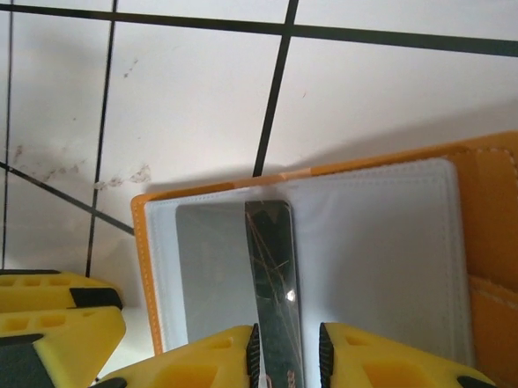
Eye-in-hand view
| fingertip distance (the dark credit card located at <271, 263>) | 1.1 in. |
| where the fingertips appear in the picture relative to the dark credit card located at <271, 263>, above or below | Below. |
